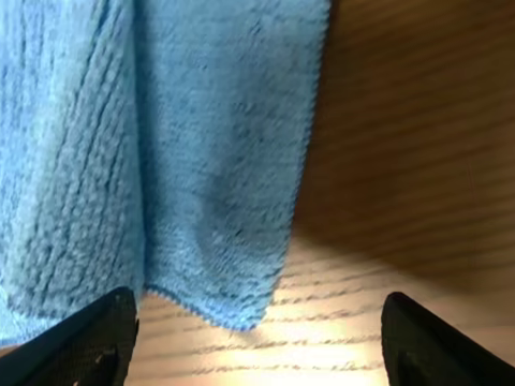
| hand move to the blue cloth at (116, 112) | 4.4 cm left; 4.9 cm up; 3.7 cm forward |
